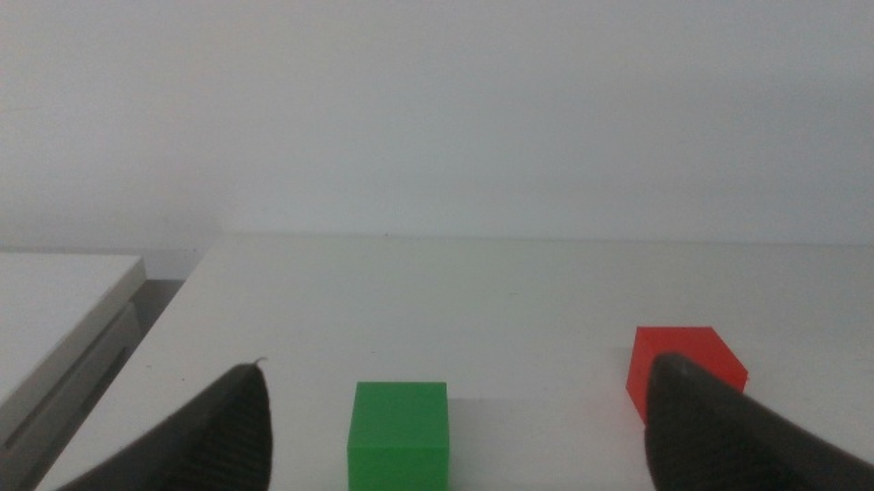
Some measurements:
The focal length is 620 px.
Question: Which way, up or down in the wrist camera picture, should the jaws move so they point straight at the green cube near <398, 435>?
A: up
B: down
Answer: B

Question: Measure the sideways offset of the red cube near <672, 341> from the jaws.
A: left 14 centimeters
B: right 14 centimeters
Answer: B

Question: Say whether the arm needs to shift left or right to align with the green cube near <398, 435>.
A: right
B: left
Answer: B

